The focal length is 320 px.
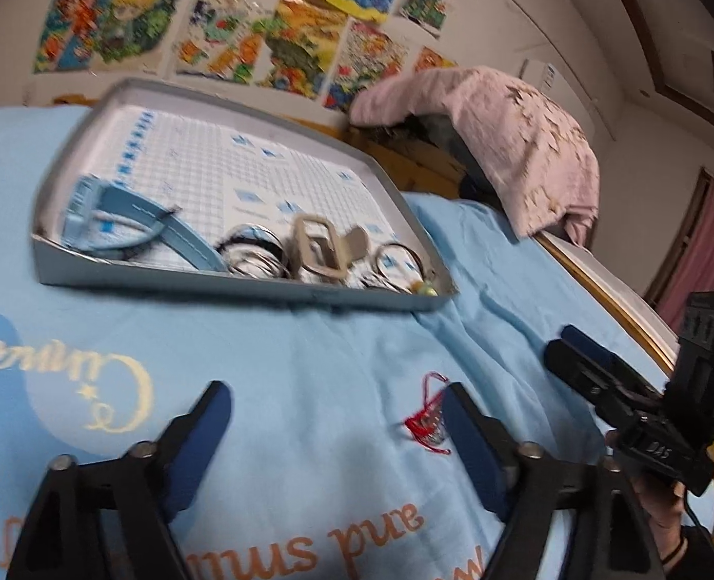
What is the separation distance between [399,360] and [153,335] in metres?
0.162

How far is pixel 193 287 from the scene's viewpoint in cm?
15.9

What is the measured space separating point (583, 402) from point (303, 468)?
247mm

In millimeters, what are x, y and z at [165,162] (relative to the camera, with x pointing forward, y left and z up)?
(210, 154, 107)

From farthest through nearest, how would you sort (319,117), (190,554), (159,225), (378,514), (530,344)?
(319,117) > (530,344) > (159,225) > (378,514) > (190,554)

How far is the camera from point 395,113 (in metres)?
0.822

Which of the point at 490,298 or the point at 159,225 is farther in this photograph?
the point at 490,298

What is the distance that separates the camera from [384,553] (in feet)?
0.328

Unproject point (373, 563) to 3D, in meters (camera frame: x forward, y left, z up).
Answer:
(0.095, -0.009, -0.113)

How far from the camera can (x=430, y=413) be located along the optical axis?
18.4cm

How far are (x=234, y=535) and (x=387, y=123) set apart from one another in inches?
38.82

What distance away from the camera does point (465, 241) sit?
44.4 cm

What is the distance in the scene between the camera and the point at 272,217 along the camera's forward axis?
0.255 metres

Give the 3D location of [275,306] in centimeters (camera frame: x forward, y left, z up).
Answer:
(20.0, 5.3, -1.1)

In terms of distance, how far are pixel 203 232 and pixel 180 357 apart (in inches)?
3.80

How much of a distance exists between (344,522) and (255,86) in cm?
113.1

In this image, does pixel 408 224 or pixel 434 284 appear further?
pixel 408 224

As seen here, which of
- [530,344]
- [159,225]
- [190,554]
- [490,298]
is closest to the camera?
[190,554]

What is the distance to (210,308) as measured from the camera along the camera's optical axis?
0.169 metres

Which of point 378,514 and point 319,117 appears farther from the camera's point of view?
point 319,117

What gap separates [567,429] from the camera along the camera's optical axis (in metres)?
0.200

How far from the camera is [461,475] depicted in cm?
15.1

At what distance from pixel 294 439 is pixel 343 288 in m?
0.105
